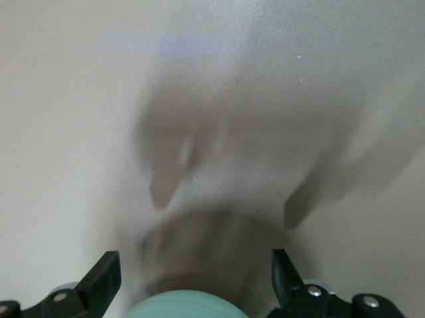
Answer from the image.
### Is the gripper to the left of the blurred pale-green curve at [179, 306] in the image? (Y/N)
N.

